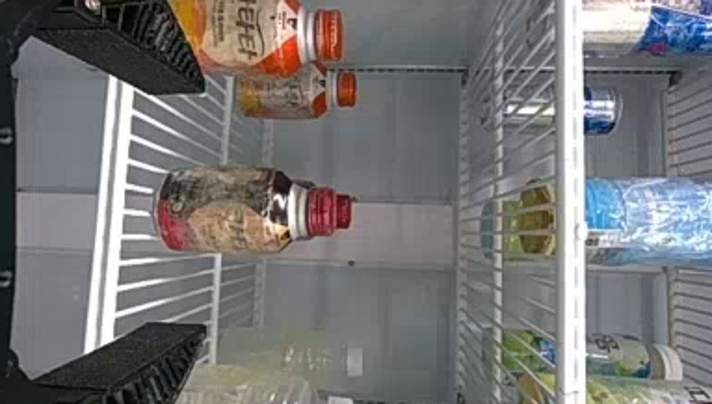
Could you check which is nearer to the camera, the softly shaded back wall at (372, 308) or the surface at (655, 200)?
The surface at (655, 200)
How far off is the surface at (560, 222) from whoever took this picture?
Around 235 mm
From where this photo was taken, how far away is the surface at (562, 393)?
Around 227 mm
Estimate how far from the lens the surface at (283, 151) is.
Around 606 mm
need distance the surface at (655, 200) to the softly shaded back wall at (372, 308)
Around 384 mm
